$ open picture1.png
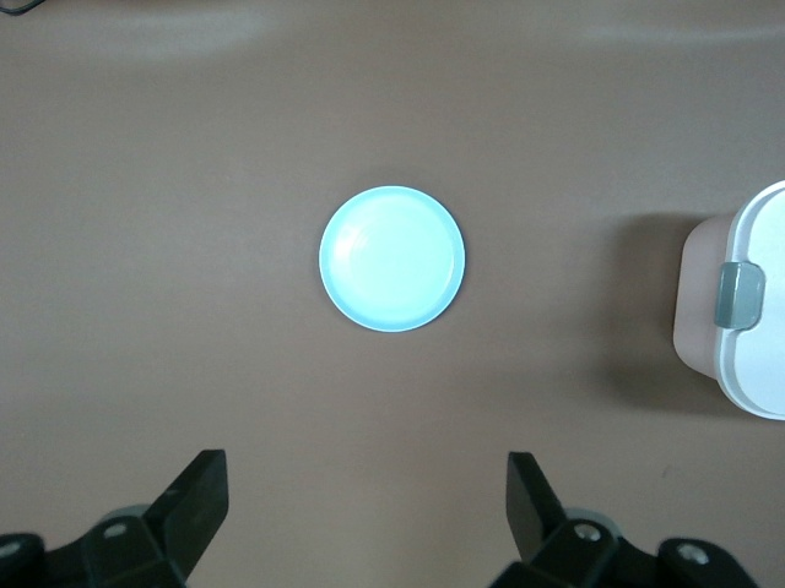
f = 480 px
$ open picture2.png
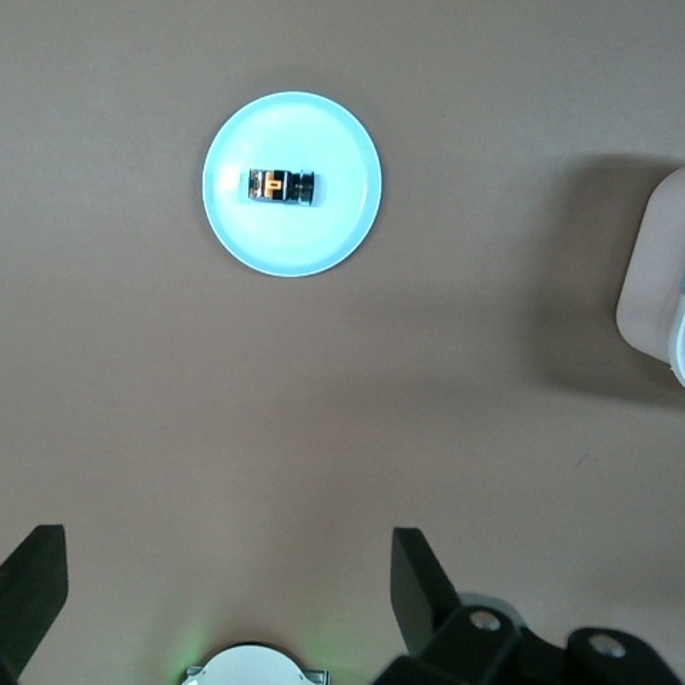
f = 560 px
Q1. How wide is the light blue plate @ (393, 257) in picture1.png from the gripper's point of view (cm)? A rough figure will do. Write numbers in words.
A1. Nineteen centimetres

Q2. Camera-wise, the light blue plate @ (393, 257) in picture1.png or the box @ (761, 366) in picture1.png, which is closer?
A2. The box

